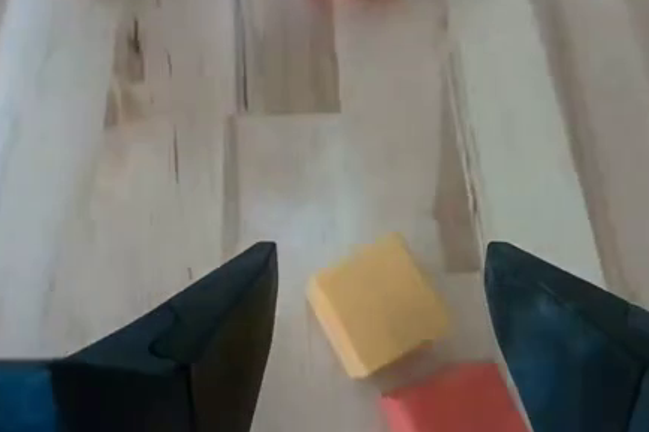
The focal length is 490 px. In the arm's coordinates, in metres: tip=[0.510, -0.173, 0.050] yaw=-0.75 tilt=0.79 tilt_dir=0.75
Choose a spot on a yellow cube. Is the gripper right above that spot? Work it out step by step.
Yellow cube: pixel (376, 305)
Spot straight below the gripper: (372, 295)
Offset right in the image ≈ 0.001 m
Offset up in the image ≈ -0.003 m
Image right, in the arm's axes = (cos(yaw), sin(yaw)) = (cos(-0.75), sin(-0.75)) = (0.732, -0.682)
Image up, in the arm's axes = (-sin(yaw), cos(yaw)) = (0.682, 0.732)
Move = offset right × image right + offset up × image up = 0.001 × (0.732, -0.682) + (-0.003) × (0.682, 0.732) = (-0.001, -0.003) m
New position = tip + move = (0.510, -0.173) + (-0.001, -0.003) = (0.509, -0.176) m
Distance to move = √((-0.001)² + (-0.003)²) = 0.003 m
Lined up (within 0.02 m)? 0.003 < 0.02, so yes
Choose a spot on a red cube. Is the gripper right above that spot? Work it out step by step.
Red cube: pixel (461, 410)
Spot straight below the gripper: (372, 295)
Offset right in the image ≈ 0.021 m
Offset up in the image ≈ -0.030 m
Image right, in the arm's axes = (cos(yaw), sin(yaw)) = (cos(-0.75), sin(-0.75)) = (0.732, -0.682)
Image up, in the arm's axes = (-sin(yaw), cos(yaw)) = (0.682, 0.732)
Move = offset right × image right + offset up × image up = 0.021 × (0.732, -0.682) + (-0.030) × (0.682, 0.732) = (-0.005, -0.036) m
New position = tip + move = (0.510, -0.173) + (-0.005, -0.036) = (0.505, -0.209) m
Distance to move = √((-0.005)² + (-0.036)²) = 0.036 m
Lined up (within 0.02 m)? 0.036 ≥ 0.02, so no
